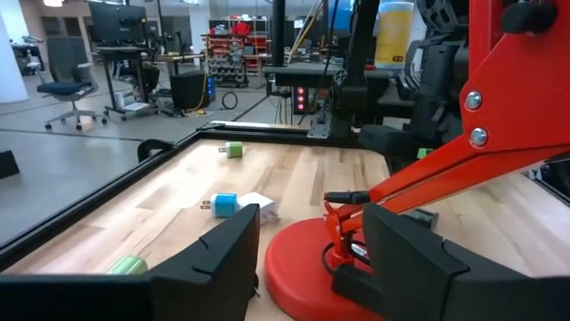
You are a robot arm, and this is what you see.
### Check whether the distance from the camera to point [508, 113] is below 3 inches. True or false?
false

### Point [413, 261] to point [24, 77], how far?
260.2 inches

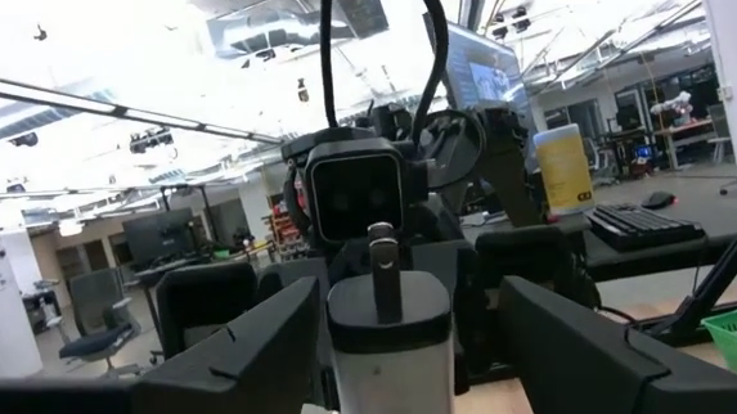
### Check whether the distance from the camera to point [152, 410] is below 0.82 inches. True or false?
false

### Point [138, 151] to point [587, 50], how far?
203.8 inches

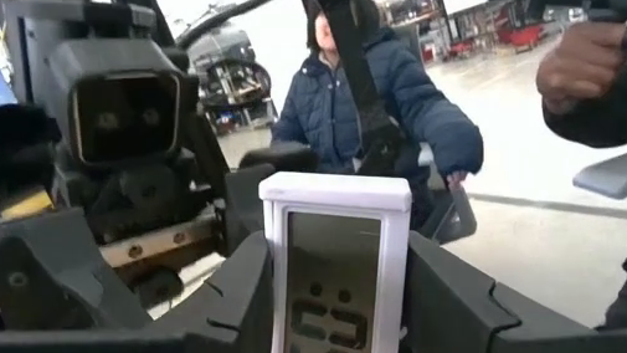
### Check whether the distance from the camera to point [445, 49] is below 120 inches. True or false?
false

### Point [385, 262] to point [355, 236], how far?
0.3 inches

